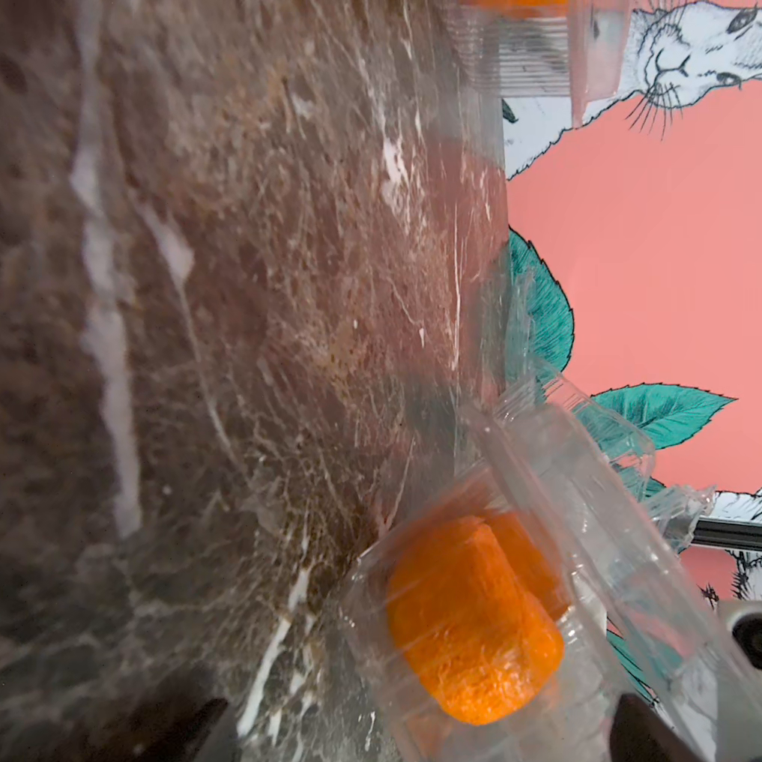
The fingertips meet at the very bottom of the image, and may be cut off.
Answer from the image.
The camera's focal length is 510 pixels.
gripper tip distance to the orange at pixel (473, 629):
1.7 inches.
